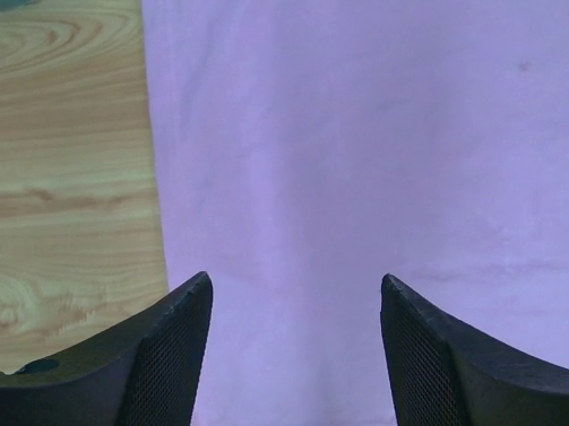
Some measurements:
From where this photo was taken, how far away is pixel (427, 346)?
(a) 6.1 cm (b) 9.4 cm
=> b
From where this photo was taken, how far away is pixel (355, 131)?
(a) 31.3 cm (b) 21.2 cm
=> a
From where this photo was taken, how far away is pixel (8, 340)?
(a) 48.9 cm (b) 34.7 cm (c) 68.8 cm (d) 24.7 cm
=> b
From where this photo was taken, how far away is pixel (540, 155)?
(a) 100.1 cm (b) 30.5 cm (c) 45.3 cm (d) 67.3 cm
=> b
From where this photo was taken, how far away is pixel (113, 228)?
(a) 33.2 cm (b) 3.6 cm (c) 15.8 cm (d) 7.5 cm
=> a
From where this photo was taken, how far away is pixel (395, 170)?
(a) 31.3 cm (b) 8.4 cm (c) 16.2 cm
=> a
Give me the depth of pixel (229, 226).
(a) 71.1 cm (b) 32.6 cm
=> b
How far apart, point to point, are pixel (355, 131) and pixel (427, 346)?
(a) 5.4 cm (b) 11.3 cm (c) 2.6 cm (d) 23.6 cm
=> d
